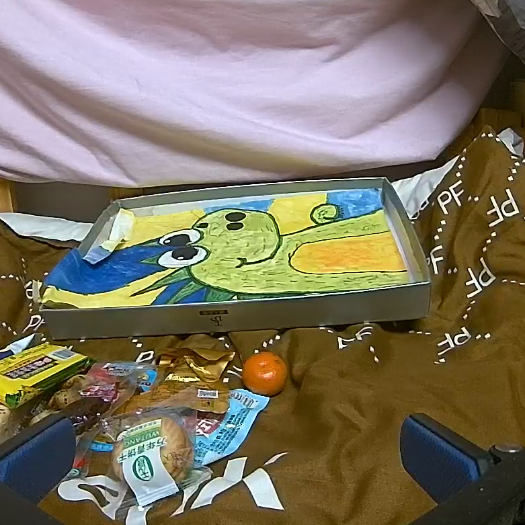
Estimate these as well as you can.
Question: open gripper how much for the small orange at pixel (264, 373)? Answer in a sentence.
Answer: The physical width of the small orange at pixel (264, 373) comes out to 1.3 inches.

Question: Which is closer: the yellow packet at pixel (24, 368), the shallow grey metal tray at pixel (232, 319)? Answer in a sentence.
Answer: Of the yellow packet at pixel (24, 368) and the shallow grey metal tray at pixel (232, 319), the shallower in depth is the yellow packet.

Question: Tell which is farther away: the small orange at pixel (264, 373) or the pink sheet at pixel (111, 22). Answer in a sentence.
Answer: Seen from the camera, of the small orange at pixel (264, 373) and the pink sheet at pixel (111, 22) the further one is the pink sheet.

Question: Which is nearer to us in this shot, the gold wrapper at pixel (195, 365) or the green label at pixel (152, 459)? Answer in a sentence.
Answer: In this photo, of the gold wrapper at pixel (195, 365) and the green label at pixel (152, 459), the one closer to the camera is the green label.

